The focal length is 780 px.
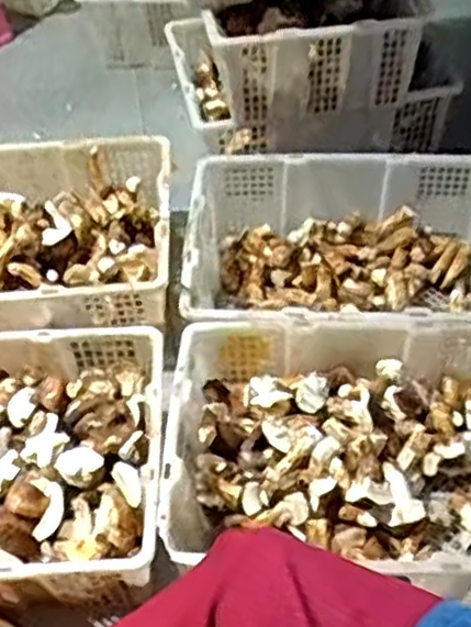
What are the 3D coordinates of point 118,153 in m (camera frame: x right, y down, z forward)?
(-0.184, -0.248, 1.312)

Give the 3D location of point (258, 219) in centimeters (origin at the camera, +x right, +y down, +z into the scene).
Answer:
(4.1, -15.2, 134.1)

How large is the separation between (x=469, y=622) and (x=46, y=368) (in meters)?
0.678

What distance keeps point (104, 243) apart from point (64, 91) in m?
0.538

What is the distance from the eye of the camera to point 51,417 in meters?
0.996

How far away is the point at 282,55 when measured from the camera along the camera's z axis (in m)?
1.228

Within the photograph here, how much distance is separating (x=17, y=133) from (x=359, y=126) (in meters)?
0.675

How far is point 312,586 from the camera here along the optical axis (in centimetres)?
55.0

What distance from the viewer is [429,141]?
4.681 feet

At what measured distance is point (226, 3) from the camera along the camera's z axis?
124.2 centimetres

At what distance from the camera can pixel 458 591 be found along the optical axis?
3.058ft

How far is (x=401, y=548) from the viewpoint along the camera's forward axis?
947 mm

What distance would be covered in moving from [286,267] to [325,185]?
0.148 metres

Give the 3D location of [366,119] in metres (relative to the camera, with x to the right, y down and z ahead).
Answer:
(0.223, -0.320, 1.363)

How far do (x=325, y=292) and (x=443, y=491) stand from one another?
366 mm

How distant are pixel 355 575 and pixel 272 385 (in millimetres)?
489

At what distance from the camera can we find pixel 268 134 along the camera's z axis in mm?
1344

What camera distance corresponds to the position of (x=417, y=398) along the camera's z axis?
99.4 centimetres
